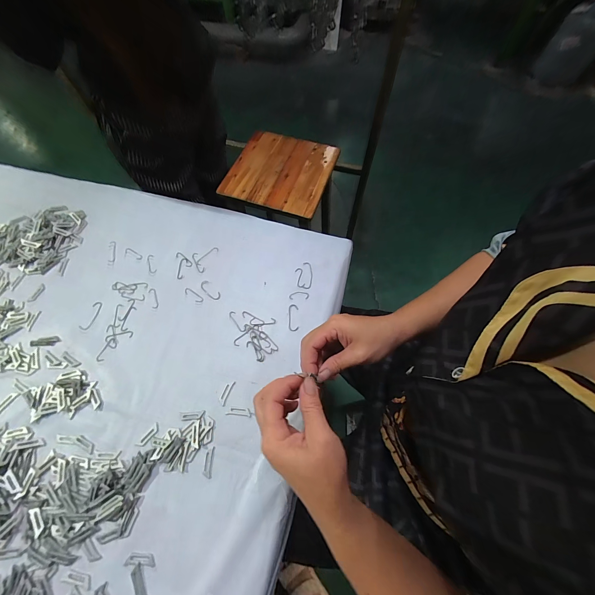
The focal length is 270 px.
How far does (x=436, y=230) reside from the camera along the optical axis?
166.2cm

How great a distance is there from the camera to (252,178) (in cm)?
79.8

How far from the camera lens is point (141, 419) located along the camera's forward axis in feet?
1.259

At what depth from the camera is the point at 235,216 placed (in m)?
0.525

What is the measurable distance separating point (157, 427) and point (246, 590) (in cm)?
21.4

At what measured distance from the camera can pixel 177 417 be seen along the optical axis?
1.254ft

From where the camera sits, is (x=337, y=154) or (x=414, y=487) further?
(x=337, y=154)

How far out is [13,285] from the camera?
0.477 metres

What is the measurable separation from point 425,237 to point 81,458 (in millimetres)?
1752

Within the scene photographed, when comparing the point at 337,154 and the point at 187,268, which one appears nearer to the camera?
the point at 187,268

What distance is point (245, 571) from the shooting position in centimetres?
31.2

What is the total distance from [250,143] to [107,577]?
0.977 meters

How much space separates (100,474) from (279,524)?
23.8 centimetres

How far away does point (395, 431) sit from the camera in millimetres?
370

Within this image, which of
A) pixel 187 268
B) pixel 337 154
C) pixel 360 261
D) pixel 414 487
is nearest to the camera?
pixel 414 487

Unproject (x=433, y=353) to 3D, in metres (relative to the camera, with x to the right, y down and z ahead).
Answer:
(0.139, 0.057, 0.279)

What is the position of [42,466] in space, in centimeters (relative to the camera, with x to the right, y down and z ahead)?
(-33.6, 22.3, 36.0)

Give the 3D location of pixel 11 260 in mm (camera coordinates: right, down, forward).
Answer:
(-514, -66, 490)

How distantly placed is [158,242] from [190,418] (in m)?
0.317

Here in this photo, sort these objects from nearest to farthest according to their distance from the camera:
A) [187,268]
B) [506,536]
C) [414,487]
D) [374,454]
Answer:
[506,536] < [414,487] < [374,454] < [187,268]

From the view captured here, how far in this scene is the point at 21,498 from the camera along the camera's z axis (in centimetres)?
34.1

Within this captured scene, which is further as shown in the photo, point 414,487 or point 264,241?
point 264,241

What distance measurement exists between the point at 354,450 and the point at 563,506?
28.9 centimetres
